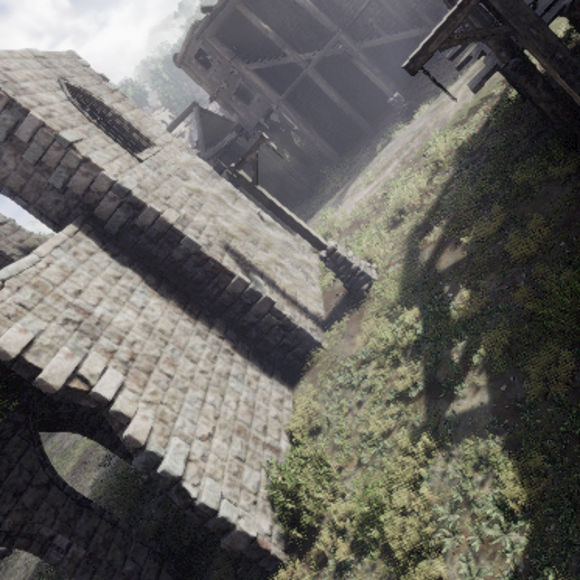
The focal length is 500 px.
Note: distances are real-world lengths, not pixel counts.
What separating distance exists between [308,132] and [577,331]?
21.1 m

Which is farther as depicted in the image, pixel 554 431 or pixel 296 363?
pixel 296 363

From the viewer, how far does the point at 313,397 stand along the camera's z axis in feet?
40.7

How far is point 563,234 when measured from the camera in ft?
30.5

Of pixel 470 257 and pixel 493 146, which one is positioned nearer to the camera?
pixel 470 257

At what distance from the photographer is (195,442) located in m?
9.78

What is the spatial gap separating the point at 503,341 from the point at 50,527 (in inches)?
362

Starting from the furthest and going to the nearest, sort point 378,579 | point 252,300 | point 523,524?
point 252,300 > point 378,579 > point 523,524

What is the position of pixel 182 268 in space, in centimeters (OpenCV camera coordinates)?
(-274, -62, 1282)

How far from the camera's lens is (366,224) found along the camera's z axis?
1739 centimetres

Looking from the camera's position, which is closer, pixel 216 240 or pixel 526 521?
pixel 526 521

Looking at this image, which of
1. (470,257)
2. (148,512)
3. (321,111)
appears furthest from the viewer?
(321,111)

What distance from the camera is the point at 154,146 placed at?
15227 millimetres

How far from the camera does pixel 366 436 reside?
10.4m

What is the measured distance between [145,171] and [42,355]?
6.42 m

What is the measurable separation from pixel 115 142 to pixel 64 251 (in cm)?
408

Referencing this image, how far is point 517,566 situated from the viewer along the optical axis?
6369mm

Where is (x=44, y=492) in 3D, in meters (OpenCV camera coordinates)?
(-4.93, 3.97, 10.69)

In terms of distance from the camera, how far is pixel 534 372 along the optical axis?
778 centimetres

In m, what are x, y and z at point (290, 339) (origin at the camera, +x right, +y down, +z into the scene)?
(0.01, 1.25, 13.62)

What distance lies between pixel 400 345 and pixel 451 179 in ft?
21.3

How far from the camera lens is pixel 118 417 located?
8.91 m

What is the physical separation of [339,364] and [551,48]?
8.42 meters
